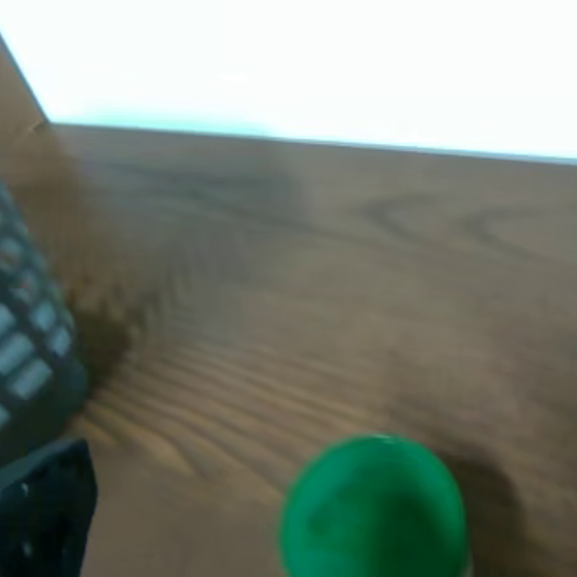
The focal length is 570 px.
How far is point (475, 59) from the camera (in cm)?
44.7
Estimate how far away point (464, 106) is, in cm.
47.7
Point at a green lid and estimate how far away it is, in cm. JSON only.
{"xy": [374, 518], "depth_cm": 19.2}
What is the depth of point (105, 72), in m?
0.630
